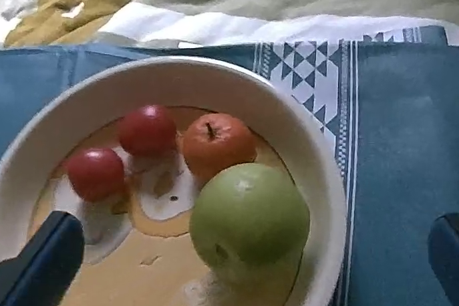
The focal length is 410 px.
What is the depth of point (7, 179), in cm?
21.2
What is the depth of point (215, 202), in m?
0.169
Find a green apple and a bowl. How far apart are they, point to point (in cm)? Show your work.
Green apple: at (250, 221), depth: about 16.0 cm
Bowl: at (194, 82), depth: about 24.5 cm
Gap in the image plane: about 6.9 cm
Depth gap = 24.5 - 16.0 = 8.5 cm
Straight-line distance = sqrt(gap in the image plane^2 + depth gap^2) = sqrt(6.9^2 + 8.5^2) = 10.9 cm
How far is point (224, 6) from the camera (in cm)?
63.0
